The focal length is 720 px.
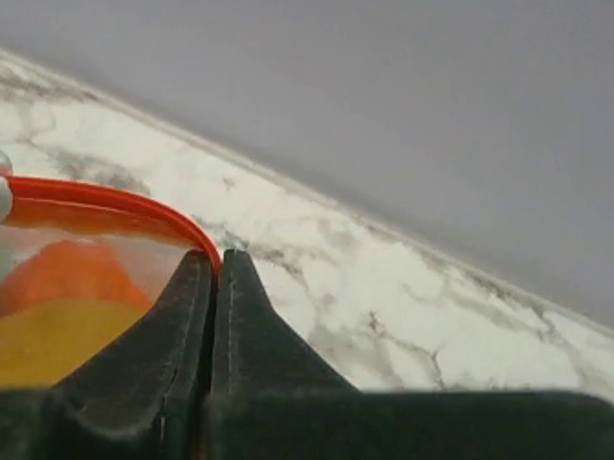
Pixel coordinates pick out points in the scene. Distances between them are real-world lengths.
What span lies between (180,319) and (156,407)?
3.2cm

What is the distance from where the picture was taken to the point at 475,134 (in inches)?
20.71

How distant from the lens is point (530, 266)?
0.58 m

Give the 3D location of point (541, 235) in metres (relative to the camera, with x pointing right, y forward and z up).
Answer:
(0.175, 0.557, -0.003)

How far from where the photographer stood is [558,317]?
57.3cm

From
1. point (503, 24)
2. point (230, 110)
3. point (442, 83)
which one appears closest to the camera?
point (503, 24)

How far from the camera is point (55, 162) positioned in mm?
610

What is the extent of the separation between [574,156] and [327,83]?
186mm

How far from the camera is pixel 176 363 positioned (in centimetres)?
8.9

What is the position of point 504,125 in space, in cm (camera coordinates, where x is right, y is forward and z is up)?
(13.8, 51.0, 7.4)

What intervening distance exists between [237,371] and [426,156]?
48.8 cm

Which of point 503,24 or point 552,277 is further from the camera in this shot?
point 552,277

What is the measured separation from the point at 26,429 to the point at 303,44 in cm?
53.0

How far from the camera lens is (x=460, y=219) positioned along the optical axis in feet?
1.91

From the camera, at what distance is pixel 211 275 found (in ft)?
0.43

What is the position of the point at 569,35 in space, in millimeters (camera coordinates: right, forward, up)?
(161, 448, 120)

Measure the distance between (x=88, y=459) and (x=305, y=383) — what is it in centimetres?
4.2

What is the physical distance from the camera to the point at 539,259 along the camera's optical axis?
0.57 meters

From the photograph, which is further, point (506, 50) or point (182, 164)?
point (182, 164)

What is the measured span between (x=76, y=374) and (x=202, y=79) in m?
0.55

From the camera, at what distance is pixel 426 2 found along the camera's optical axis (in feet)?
1.56

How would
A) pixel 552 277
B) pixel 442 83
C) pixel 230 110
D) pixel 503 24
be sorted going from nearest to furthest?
pixel 503 24
pixel 442 83
pixel 552 277
pixel 230 110

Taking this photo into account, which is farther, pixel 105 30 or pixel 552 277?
pixel 105 30
